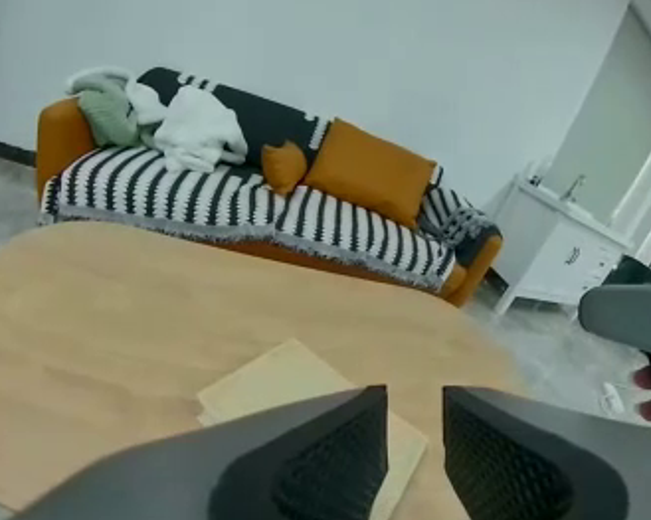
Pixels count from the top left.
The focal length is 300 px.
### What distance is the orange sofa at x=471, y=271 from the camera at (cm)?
114.7

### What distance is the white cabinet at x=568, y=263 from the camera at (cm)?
146.3

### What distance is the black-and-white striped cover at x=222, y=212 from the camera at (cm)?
92.9

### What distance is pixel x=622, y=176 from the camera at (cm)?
178.2

